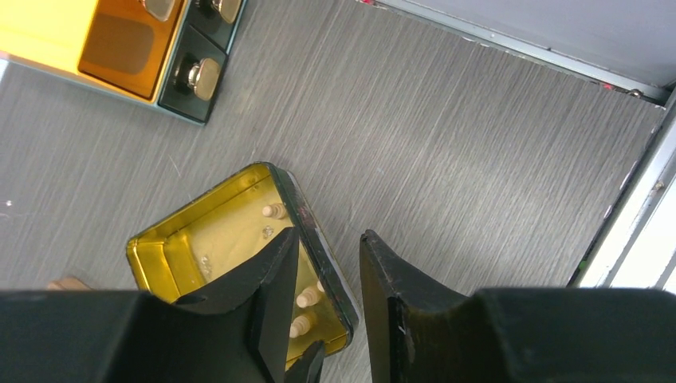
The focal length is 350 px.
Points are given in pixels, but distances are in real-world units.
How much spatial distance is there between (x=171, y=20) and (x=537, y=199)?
0.34m

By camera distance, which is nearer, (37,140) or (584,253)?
(584,253)

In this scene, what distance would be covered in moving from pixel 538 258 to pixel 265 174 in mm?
249

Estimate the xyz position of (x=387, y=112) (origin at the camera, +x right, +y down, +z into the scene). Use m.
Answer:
(0.050, -0.078, 0.322)

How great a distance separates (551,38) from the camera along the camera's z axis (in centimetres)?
30.0

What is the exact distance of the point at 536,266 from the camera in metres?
0.28

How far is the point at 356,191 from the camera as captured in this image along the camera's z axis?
1.064ft

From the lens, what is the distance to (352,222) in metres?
0.32

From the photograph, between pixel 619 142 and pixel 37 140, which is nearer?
pixel 619 142

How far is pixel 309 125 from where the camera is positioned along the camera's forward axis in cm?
34.1

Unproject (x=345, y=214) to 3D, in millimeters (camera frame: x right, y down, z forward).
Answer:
(11, 17, 326)

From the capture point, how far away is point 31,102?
448 millimetres

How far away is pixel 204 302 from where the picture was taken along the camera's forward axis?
70 millimetres

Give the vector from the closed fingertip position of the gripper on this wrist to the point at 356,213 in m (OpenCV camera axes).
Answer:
(0.024, -0.002, 0.173)

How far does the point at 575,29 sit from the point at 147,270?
43.6 cm

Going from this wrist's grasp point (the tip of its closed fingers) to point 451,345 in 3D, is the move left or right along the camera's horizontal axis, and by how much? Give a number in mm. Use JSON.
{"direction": "right", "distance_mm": 18}

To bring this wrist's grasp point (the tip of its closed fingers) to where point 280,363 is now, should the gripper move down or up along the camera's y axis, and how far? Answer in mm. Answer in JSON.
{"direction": "down", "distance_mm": 29}

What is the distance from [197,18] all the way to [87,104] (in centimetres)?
21.8

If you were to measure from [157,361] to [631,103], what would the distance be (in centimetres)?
35.8

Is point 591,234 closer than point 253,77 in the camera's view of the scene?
Yes

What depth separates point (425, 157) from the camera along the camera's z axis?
12.19 inches

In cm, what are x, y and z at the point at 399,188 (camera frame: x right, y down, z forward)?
(6.0, -0.6, 31.4)

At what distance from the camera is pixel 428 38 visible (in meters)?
0.32

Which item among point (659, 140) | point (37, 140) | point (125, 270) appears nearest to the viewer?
point (659, 140)

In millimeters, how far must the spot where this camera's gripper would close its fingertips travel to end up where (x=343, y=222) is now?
177

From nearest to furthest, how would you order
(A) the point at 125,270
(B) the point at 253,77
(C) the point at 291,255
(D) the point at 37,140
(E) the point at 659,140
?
(C) the point at 291,255 → (E) the point at 659,140 → (B) the point at 253,77 → (A) the point at 125,270 → (D) the point at 37,140

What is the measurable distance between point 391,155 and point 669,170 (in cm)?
21.3
